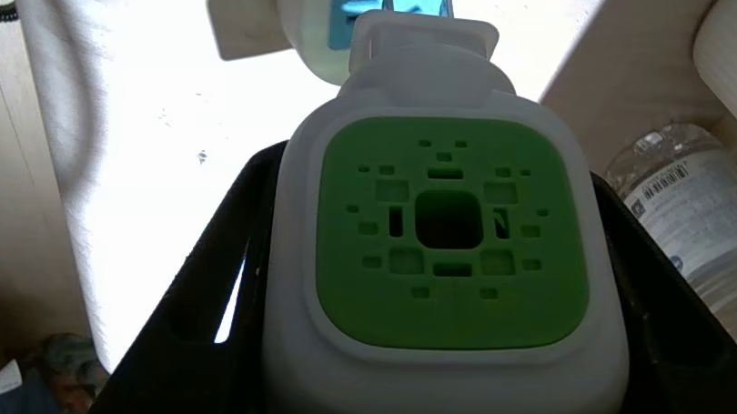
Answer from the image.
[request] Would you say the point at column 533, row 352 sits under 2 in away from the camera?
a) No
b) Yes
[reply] a
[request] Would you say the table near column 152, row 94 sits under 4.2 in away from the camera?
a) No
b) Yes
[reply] a
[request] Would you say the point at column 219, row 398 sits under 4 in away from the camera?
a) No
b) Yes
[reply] b
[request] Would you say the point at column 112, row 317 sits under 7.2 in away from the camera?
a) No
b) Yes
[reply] a
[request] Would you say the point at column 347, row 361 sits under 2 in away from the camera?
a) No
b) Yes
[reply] a
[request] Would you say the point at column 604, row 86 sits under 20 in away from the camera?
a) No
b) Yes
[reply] b
